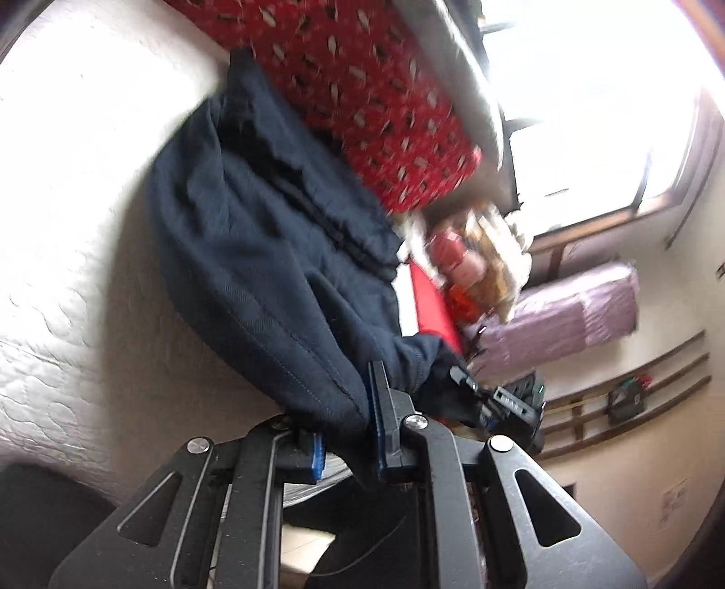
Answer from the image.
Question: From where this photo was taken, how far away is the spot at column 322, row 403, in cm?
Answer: about 8.2 cm

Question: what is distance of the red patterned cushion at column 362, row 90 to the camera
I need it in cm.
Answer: about 44.4 cm

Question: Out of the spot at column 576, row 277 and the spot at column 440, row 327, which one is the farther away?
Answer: the spot at column 576, row 277

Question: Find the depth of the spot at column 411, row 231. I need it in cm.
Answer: about 92.3 cm

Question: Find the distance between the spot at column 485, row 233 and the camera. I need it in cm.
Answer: about 98.2 cm

